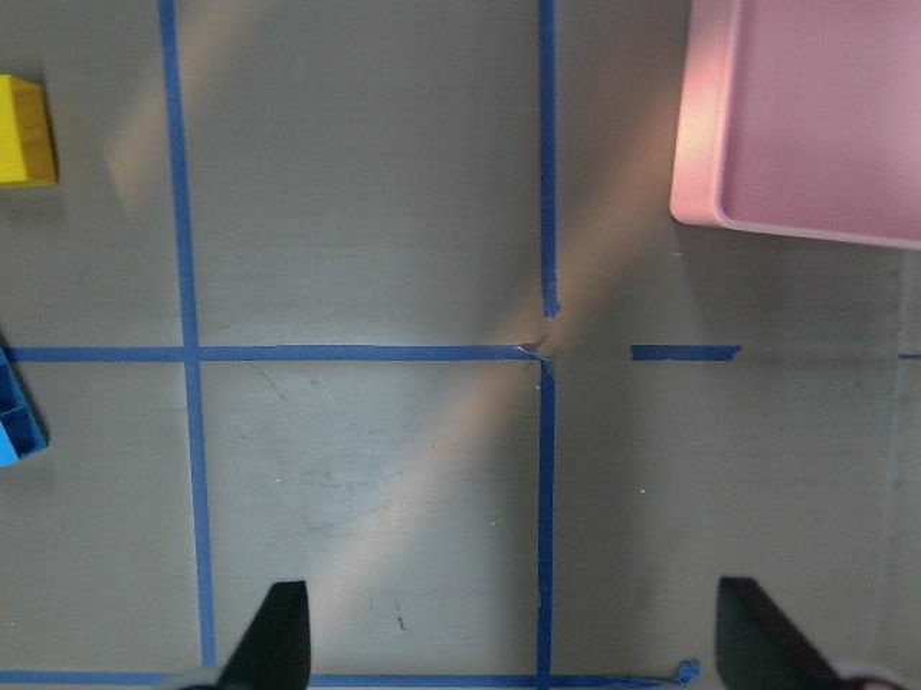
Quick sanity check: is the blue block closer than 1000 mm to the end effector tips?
Yes.
